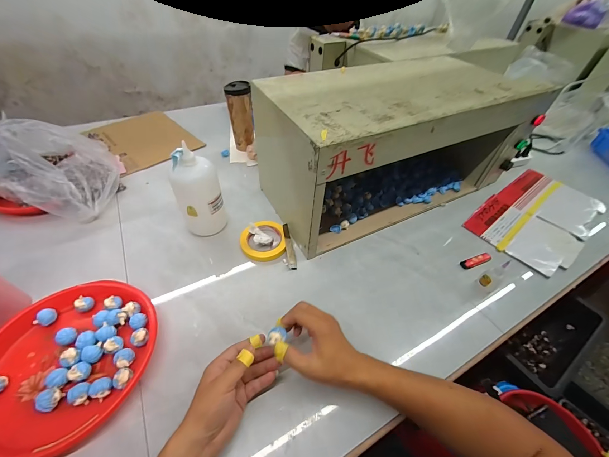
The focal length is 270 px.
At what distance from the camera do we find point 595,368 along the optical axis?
1.095 metres

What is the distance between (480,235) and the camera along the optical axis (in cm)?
65.5

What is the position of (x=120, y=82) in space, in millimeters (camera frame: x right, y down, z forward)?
(-1188, -945, 1711)

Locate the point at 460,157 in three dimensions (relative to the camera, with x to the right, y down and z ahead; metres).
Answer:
(0.442, -0.202, 0.750)

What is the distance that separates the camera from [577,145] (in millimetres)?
905

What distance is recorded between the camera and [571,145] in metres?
0.900

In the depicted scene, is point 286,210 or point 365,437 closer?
point 365,437

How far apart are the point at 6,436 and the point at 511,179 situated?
47.22 inches

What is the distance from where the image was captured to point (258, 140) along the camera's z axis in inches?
25.77

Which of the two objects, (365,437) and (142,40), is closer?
(365,437)

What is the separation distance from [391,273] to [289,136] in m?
0.354

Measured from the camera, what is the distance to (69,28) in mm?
1391

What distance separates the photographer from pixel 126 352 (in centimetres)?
42.3

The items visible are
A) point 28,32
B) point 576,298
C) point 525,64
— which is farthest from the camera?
point 28,32

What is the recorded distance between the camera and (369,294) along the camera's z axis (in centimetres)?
53.5

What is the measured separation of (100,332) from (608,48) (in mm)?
1853

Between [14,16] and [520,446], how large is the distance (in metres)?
2.248

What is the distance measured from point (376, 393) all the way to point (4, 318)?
0.610m

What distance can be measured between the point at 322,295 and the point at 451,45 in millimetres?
460

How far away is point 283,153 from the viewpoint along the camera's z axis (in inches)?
20.60

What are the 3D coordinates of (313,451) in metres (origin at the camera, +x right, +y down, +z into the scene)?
(0.012, 0.313, 0.373)

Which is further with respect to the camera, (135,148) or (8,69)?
(8,69)

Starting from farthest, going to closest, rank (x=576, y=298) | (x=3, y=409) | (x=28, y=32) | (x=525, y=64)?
(x=28, y=32)
(x=525, y=64)
(x=576, y=298)
(x=3, y=409)
